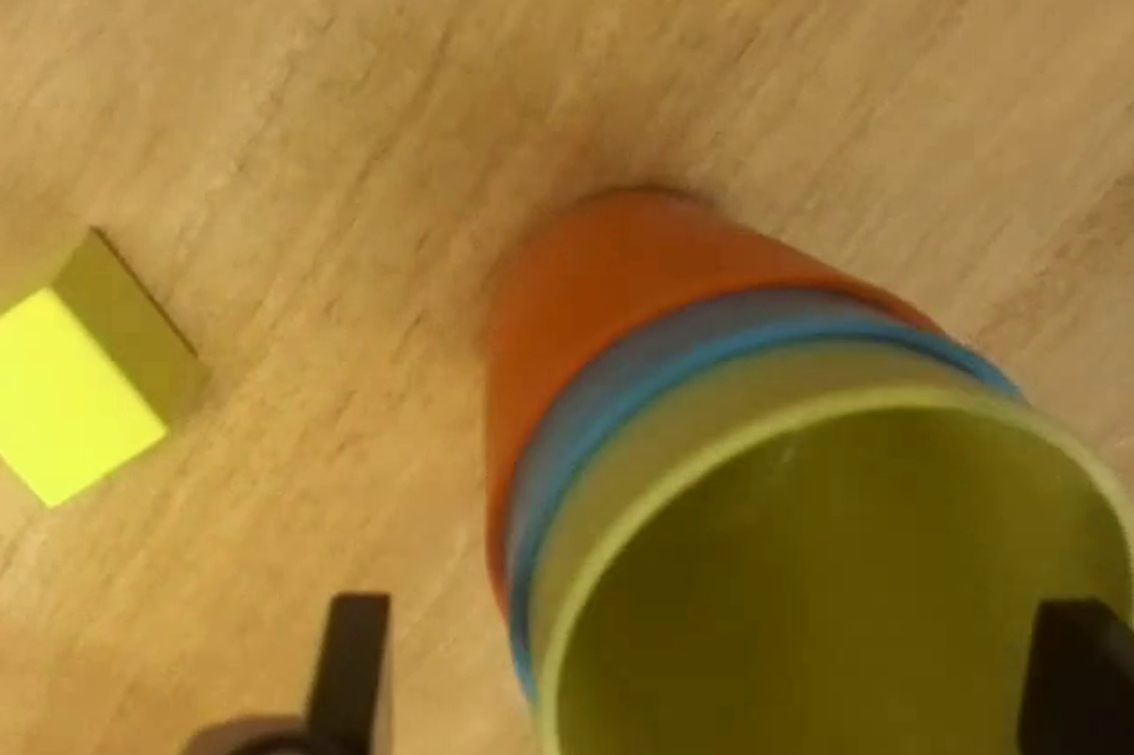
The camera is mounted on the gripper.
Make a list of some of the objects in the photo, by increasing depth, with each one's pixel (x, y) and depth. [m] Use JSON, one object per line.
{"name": "blue cup", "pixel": [651, 360], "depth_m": 0.176}
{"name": "orange cup", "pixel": [608, 266], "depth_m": 0.215}

